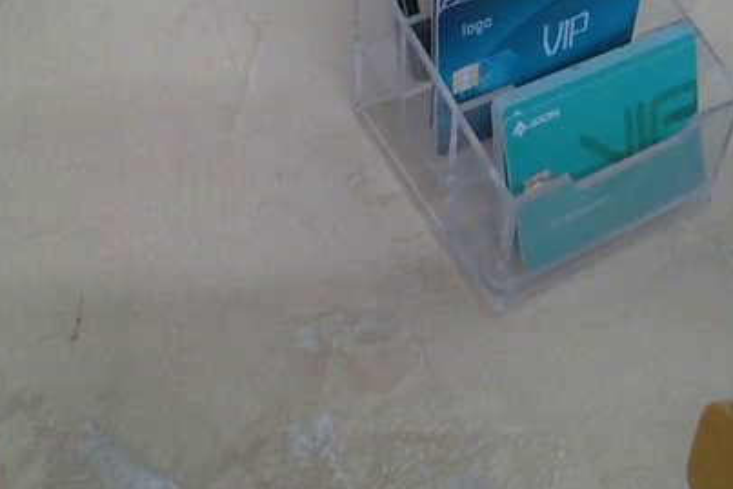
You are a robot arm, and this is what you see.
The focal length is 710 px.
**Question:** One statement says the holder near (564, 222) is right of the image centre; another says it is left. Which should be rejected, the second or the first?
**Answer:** the second

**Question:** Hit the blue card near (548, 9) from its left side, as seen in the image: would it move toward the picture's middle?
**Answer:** no

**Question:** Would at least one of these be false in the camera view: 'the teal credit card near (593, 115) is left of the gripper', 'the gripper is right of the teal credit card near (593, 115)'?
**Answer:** yes

